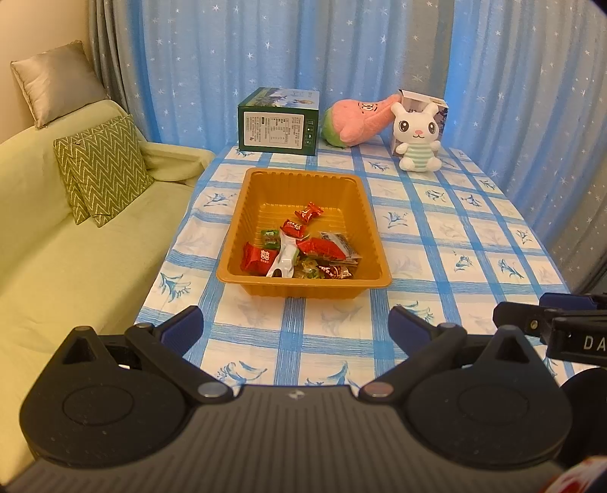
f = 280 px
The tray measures 215 millimetres across.
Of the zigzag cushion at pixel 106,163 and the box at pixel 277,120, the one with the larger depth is the zigzag cushion.
